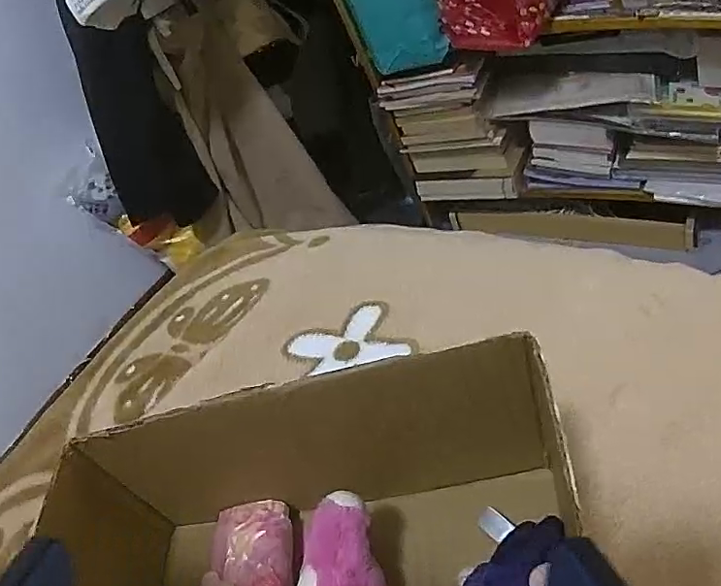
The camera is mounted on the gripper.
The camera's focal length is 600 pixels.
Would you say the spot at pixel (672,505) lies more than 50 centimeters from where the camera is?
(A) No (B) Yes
(A) No

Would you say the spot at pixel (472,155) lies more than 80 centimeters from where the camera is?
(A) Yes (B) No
(A) Yes

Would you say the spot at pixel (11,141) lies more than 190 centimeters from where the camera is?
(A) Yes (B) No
(B) No

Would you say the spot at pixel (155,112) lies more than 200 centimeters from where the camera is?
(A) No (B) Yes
(A) No

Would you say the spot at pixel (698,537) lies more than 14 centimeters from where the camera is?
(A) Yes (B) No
(A) Yes

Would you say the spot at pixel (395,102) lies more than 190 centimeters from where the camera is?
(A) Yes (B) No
(B) No

